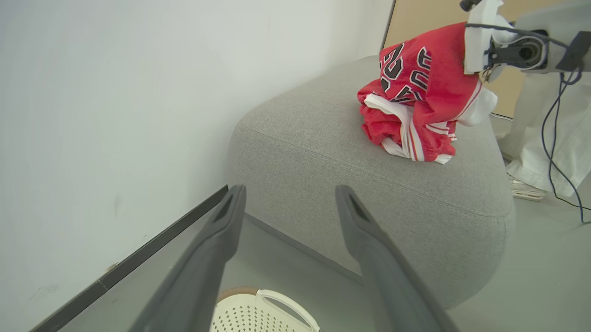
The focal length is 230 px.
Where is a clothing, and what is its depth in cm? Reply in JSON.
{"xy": [423, 82], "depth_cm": 31.1}
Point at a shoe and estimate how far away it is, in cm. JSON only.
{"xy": [524, 192], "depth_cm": 78.5}
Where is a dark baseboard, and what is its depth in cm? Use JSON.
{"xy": [72, 308], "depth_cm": 40.1}
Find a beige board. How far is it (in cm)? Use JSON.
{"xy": [421, 15], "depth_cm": 110.4}
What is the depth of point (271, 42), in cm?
61.3
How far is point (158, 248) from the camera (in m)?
0.544
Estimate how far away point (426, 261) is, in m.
0.335
